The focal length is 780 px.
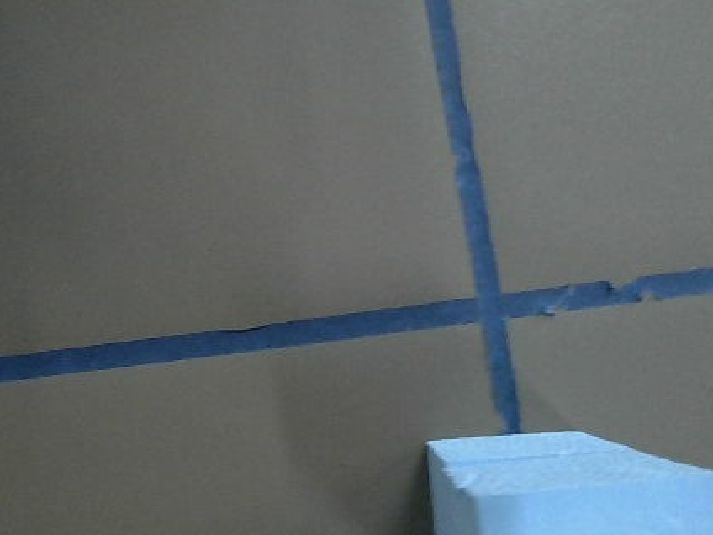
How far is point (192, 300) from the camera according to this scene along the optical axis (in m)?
0.301

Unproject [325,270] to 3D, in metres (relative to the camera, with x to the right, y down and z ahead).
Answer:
(-0.012, 0.001, 0.303)

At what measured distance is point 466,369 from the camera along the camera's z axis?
30.0 centimetres

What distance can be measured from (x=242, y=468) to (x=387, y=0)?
0.626ft

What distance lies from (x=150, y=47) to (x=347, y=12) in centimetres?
7.8

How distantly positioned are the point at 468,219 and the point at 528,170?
0.031 metres

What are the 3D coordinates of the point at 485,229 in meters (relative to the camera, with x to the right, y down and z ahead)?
(0.050, -0.015, 0.306)

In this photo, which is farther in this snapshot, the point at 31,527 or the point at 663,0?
the point at 663,0

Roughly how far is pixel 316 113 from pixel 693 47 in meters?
0.151

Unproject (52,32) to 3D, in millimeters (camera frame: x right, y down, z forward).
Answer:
(-119, -92, 311)

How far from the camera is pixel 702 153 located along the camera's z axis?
12.21 inches

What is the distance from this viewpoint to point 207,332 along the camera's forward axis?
30.0cm

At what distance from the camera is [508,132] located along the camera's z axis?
0.310 m

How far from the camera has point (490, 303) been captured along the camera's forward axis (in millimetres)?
303

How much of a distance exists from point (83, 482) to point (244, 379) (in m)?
0.072

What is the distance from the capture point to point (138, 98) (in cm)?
30.9

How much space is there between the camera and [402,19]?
1.030 feet

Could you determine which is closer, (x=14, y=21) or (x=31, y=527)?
(x=31, y=527)

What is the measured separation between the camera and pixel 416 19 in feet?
1.030

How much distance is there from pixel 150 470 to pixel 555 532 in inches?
6.69
